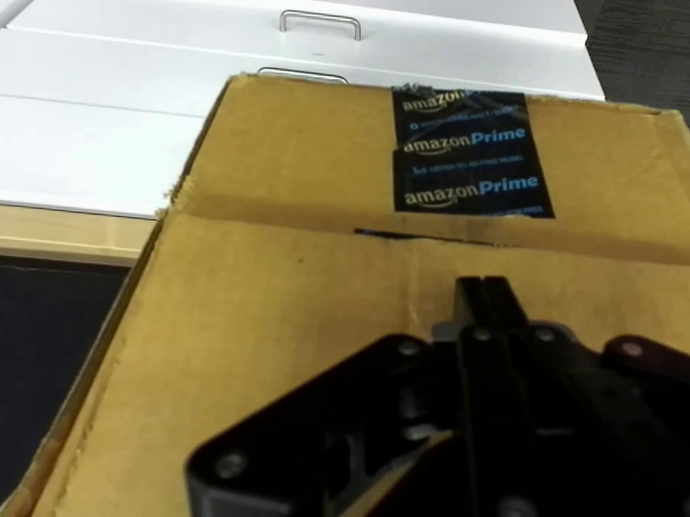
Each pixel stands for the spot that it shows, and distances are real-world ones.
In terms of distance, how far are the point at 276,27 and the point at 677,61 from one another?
974mm

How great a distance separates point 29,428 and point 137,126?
1.109 feet

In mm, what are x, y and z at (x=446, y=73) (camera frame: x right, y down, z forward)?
(136, -246, 694)

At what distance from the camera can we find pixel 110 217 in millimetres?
497

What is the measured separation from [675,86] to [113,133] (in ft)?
4.110

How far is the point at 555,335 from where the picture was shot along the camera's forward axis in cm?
12.3

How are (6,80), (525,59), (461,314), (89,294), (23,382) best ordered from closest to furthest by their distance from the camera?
(461,314) < (23,382) < (89,294) < (6,80) < (525,59)

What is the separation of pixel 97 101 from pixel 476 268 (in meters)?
0.552

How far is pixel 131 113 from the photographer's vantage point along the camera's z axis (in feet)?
1.970

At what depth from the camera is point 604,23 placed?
112.6 centimetres

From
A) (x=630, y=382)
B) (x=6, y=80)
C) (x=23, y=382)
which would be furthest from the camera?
(x=6, y=80)

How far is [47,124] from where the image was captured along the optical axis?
0.580 meters

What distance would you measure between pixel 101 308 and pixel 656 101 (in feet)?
4.393

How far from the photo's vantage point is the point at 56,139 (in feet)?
1.856

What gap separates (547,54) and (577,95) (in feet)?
0.327

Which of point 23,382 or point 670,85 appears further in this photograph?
point 670,85

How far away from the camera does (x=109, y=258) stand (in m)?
0.477

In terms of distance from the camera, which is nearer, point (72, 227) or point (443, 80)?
point (72, 227)

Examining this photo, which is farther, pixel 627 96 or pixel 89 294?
pixel 627 96

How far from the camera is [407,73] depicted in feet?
2.259

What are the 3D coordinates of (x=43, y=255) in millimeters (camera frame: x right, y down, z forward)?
(-260, -2, 480)

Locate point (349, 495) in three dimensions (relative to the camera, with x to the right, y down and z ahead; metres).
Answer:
(0.001, 0.047, 0.104)

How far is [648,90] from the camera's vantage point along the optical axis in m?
1.232
